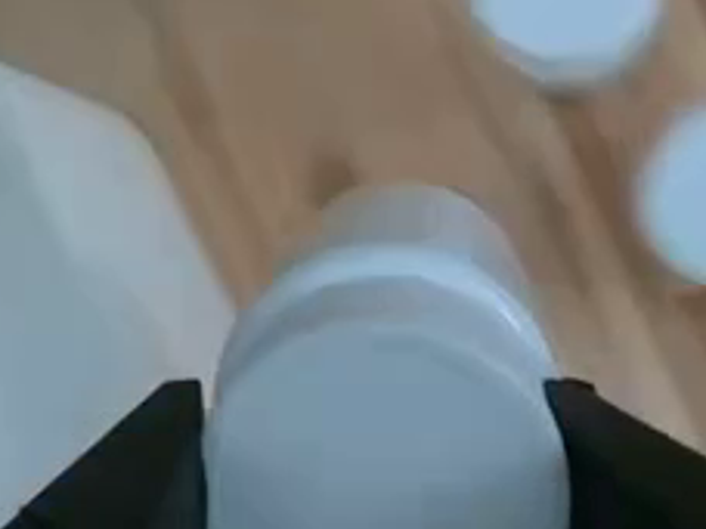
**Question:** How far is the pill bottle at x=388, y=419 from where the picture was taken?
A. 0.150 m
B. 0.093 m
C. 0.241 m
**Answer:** B.

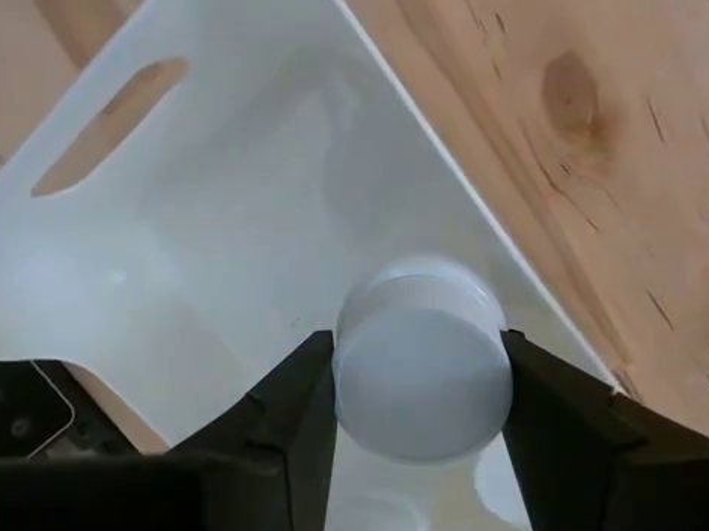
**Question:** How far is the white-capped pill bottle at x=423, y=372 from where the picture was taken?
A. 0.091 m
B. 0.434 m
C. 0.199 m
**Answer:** A.

